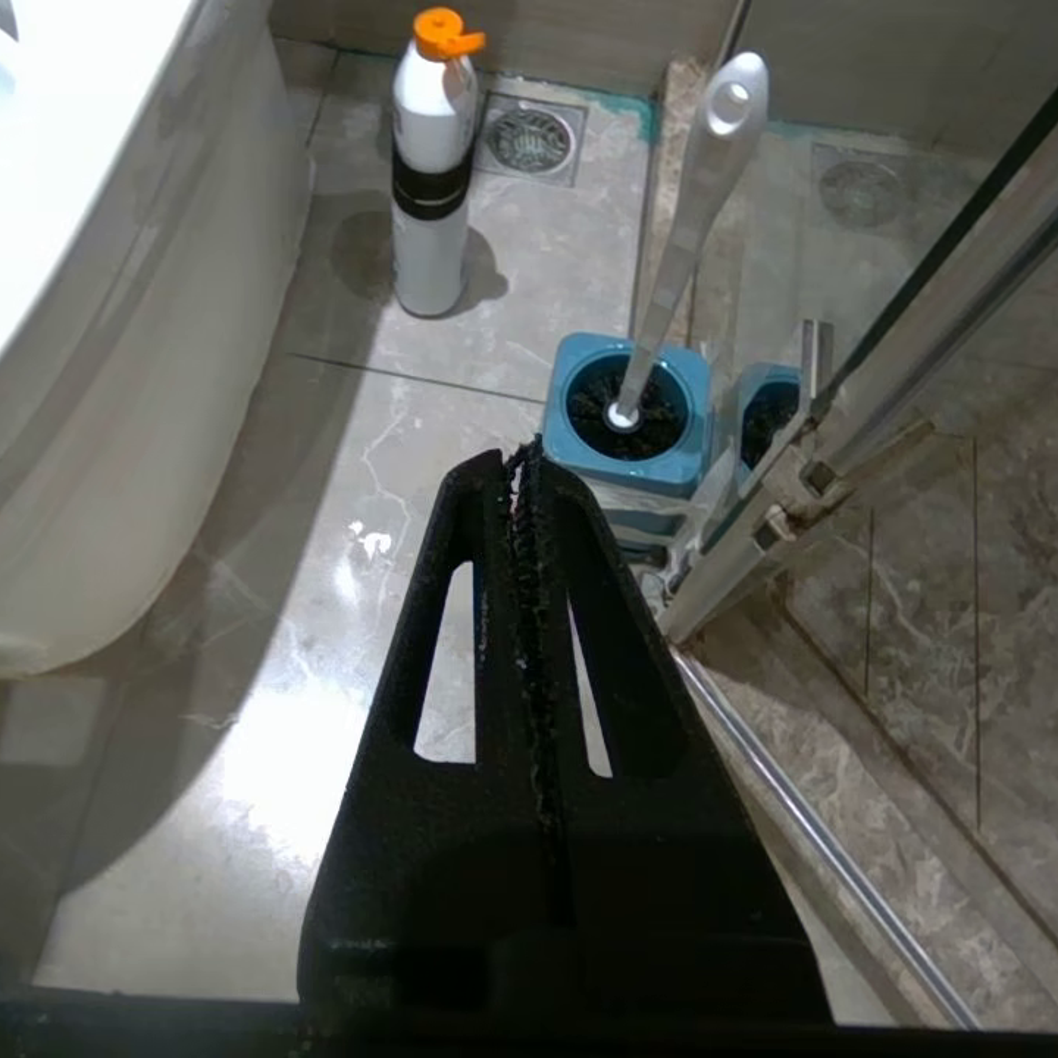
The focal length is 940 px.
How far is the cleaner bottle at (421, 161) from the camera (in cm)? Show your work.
Actual span ~ 6.0 cm
Edge pixels: (391, 159), (473, 165)
Span in the image = sqrt((473 - 391)**2 + (165 - 159)**2) = 82 px
Depth = focal length * actual span / span in the image = 940 * 6.0 / 82 = 68.8 cm
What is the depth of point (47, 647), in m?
0.657
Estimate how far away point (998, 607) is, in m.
0.695
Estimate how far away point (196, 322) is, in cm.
66.9
